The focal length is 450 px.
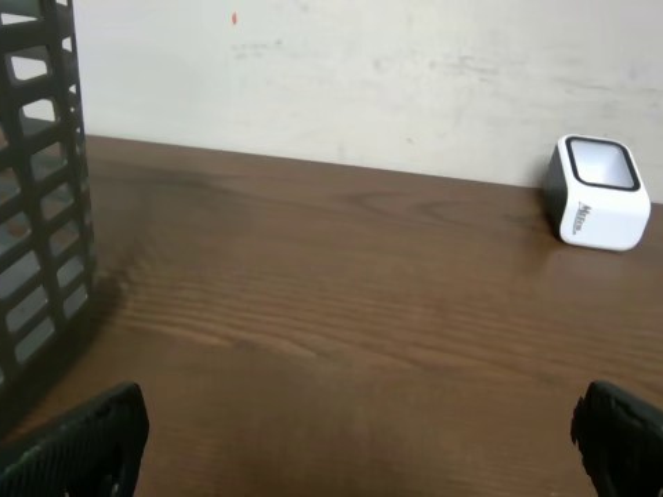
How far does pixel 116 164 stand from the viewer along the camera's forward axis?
551 mm

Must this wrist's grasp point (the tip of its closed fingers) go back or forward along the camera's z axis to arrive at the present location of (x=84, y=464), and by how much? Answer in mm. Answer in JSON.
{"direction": "back", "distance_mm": 24}

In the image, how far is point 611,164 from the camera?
46.9cm

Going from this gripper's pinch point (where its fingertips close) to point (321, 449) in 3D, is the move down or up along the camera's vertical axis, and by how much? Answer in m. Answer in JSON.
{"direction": "down", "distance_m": 0.082}

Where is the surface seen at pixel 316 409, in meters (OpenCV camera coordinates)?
(-0.009, 0.101, 0.281)

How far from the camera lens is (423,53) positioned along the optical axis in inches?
20.59

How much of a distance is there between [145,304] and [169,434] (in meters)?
0.12

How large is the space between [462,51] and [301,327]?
15.04 inches

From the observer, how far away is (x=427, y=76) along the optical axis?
0.54 metres

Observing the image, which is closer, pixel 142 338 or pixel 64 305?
pixel 64 305

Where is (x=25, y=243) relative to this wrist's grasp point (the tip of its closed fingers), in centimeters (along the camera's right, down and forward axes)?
(-15.5, -3.6, 13.3)

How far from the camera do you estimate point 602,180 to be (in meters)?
0.45

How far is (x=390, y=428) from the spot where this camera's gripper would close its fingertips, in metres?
0.20

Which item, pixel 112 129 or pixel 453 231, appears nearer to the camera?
pixel 453 231

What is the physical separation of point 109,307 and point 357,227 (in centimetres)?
24.1

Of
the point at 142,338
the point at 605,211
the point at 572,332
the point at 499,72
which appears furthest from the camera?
the point at 499,72

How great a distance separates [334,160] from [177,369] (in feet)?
1.26

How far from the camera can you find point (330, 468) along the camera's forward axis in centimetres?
24.8

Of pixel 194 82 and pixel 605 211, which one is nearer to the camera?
pixel 605 211

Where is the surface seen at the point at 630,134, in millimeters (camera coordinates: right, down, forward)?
(374, -143, 536)

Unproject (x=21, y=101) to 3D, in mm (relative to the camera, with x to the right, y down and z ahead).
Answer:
(-137, -65, 205)

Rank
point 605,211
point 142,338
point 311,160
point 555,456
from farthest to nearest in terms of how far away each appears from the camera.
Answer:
point 311,160
point 605,211
point 142,338
point 555,456

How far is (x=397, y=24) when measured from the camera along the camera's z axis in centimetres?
51.1

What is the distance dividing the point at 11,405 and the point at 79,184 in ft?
0.44

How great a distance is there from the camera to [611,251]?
1.531 ft

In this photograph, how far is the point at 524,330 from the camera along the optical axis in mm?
355

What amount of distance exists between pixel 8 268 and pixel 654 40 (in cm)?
62.7
